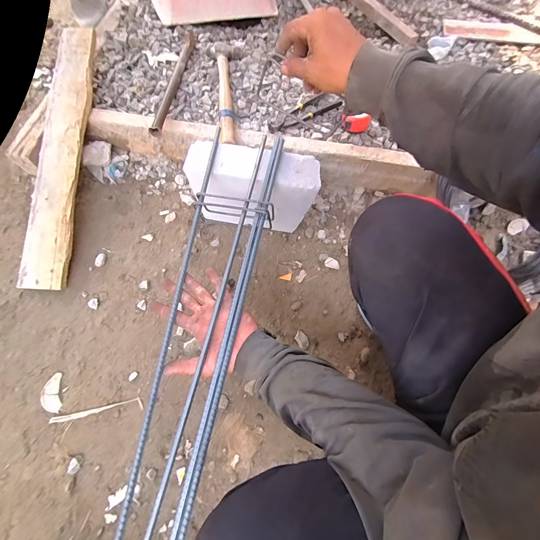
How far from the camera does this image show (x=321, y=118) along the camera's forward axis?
2.423ft

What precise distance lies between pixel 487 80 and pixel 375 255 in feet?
0.726

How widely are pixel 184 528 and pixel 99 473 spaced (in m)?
0.312

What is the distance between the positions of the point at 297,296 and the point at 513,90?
49.0 cm

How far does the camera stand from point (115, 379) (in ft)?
1.944

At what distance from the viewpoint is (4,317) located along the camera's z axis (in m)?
0.634

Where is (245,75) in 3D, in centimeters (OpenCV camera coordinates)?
(-6.8, -53.2, 75.6)

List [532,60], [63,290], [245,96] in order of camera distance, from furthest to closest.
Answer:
[532,60], [245,96], [63,290]

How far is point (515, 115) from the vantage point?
0.276 meters

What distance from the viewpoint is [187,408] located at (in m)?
0.372

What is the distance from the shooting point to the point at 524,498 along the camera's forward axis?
0.170 metres

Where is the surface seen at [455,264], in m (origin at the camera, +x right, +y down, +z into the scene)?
(0.179, -0.005, 0.266)

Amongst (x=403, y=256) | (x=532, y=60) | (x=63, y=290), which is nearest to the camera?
(x=403, y=256)

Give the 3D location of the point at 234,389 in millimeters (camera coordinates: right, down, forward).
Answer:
(-74, 251, 578)

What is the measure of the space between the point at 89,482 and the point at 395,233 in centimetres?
68.5

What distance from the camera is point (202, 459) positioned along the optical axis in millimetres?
352

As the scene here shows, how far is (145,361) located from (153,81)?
0.746 meters

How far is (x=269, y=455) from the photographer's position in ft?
1.797

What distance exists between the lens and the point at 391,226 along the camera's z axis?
27.3 centimetres

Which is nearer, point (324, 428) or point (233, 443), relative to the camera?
point (324, 428)

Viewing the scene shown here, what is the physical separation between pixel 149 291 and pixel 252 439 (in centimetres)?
40.4

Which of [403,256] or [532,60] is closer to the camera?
[403,256]

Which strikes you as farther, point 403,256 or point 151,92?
point 151,92
